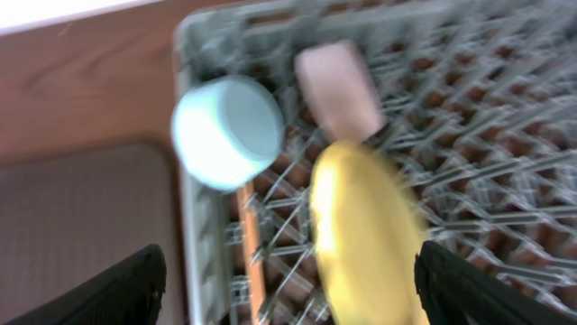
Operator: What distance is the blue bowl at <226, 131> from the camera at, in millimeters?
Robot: 270
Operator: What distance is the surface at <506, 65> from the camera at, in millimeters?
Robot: 367
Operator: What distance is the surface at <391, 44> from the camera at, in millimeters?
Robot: 387
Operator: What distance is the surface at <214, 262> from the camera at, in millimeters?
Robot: 298
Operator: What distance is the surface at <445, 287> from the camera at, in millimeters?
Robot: 75
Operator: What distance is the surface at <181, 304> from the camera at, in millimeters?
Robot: 347
